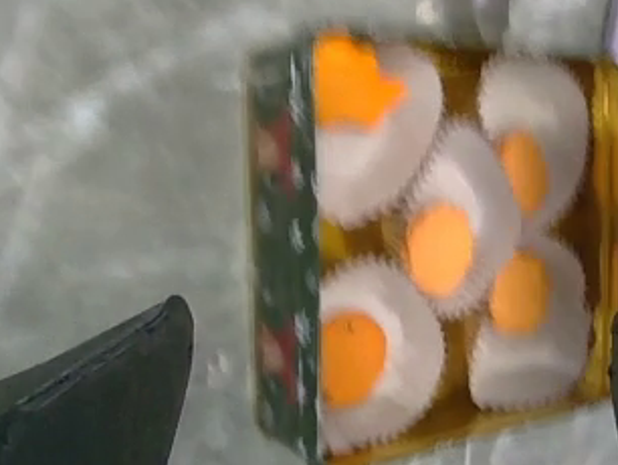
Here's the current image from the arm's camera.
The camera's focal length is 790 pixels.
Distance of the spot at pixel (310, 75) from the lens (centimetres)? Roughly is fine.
28
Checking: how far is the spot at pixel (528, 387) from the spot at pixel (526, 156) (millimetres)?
111
